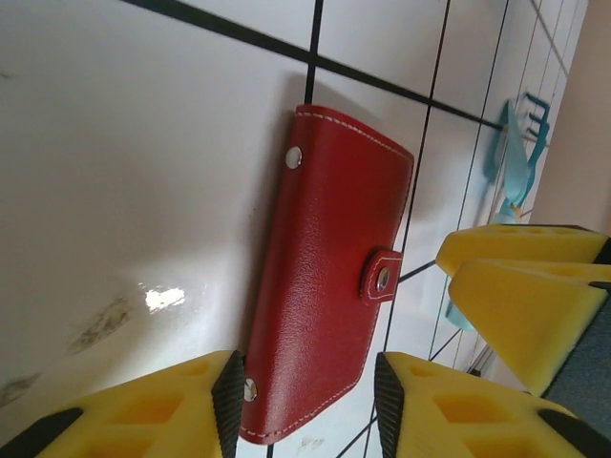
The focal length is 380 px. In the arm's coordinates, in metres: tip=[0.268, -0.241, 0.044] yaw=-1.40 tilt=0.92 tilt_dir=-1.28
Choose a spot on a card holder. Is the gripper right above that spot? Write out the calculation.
Card holder: at (329, 277)
Where the gripper would land: (217, 319)
Gap right in the picture ~ 0.032 m
Gap up in the picture ~ 0.007 m
Picture right, in the arm's axes = (cos(yaw), sin(yaw)) = (cos(-1.40), sin(-1.40)) = (0.170, -0.985)
Picture up, in the arm's axes = (-sin(yaw), cos(yaw)) = (0.985, 0.170)
Move = gap right * picture right + gap up * picture up = 0.032 * (0.170, -0.985) + 0.007 * (0.985, 0.170) = (0.012, -0.030) m
Target = tip + move = (0.268, -0.241) + (0.012, -0.030) = (0.280, -0.271) m
Length of the move = sqrt(0.012**2 + (-0.030)**2) = 0.032 m
Lined up (within 0.02 m)? 0.032 >= 0.02, so no
